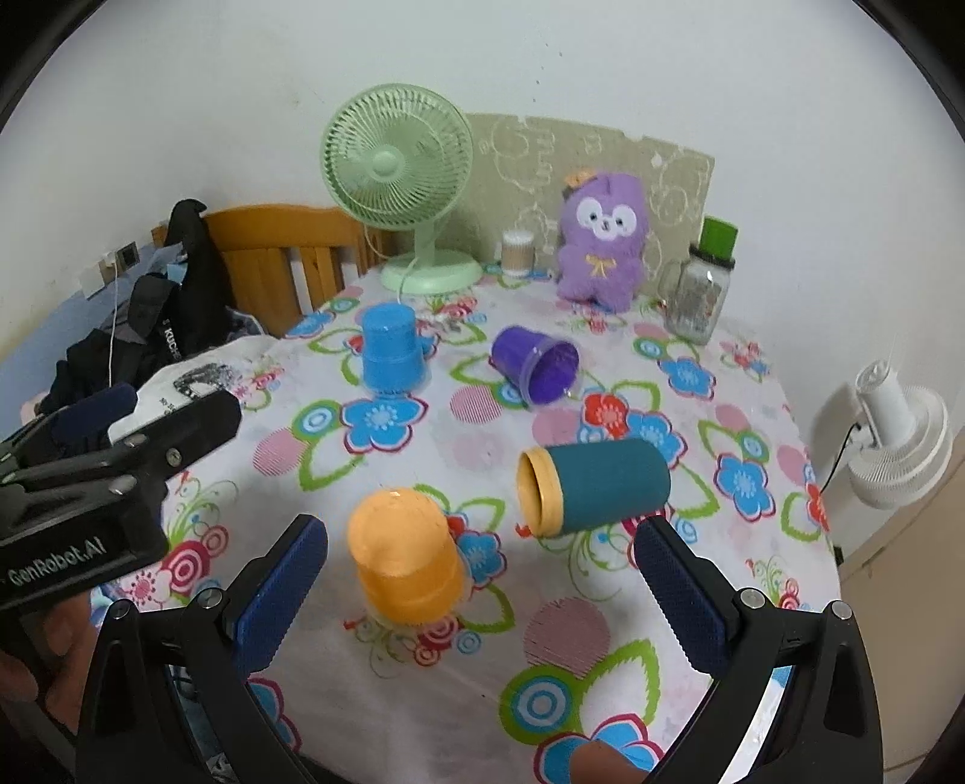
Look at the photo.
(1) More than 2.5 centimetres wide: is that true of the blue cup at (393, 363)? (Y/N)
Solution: Y.
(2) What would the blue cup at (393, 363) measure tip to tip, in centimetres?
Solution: 9 centimetres.
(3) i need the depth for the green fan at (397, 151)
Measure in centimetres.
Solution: 37 centimetres.
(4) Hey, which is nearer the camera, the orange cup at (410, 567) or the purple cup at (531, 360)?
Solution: The orange cup.
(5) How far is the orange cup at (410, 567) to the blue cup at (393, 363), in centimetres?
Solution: 22 centimetres.
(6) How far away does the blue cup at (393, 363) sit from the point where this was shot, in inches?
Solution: 14 inches.
